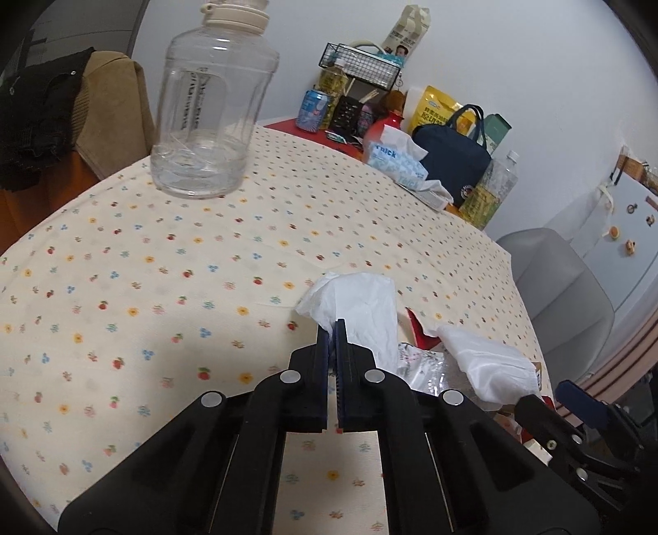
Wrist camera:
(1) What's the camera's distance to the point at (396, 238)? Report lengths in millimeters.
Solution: 335 mm
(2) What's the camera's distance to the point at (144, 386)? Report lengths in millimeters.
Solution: 103 mm
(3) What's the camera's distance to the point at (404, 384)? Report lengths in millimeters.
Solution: 73 mm
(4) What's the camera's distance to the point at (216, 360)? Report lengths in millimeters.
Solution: 137 mm
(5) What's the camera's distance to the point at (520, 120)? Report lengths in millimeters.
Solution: 671 mm
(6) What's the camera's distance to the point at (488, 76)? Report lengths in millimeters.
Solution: 613 mm
